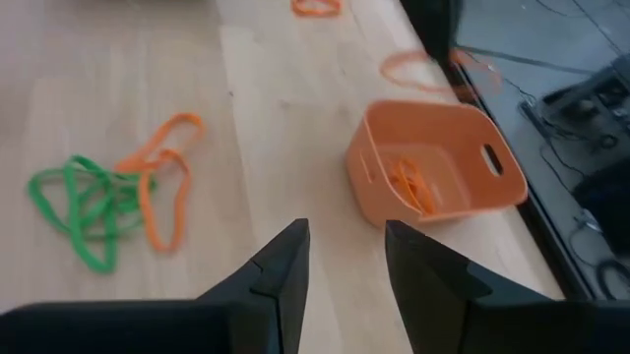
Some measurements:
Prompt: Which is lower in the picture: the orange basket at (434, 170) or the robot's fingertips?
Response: The robot's fingertips

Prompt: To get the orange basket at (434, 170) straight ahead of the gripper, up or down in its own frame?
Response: Down

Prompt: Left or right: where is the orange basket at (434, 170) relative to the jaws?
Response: Right

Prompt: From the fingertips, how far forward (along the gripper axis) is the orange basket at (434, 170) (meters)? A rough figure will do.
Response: About 0.22 m

